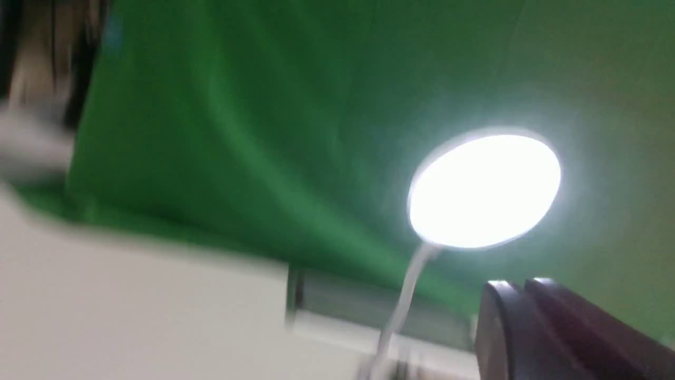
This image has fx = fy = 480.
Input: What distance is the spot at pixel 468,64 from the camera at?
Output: About 59.2 cm.
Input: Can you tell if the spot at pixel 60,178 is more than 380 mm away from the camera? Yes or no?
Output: Yes.
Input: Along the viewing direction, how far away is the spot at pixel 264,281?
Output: About 62.7 cm.
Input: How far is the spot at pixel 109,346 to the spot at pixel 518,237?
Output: About 55.0 cm.
